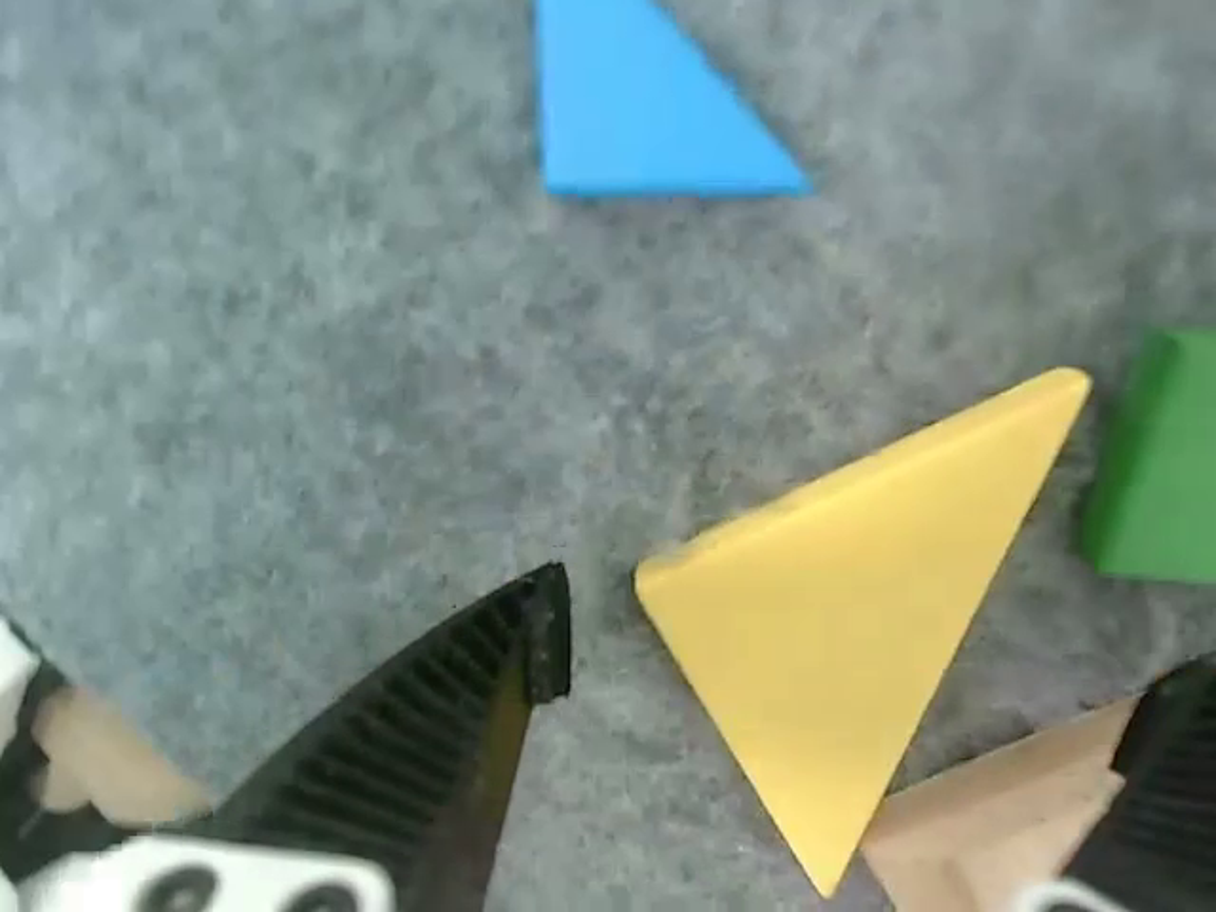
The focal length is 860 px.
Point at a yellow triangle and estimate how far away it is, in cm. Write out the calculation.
Pixel: (865, 635)
Edges: (732, 521), (960, 638)
Size in pixels = √((960 - 732)² + (638 - 521)²) = 256 px
Real size ≈ 4.2 cm
Depth = focal length × real size / size in pixels = 860 × 4.2 / 256 = 14.1 cm
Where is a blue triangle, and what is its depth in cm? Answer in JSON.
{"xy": [635, 107], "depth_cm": 11.3}
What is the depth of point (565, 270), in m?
0.129
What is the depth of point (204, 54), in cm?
11.8
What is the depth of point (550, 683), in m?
0.119
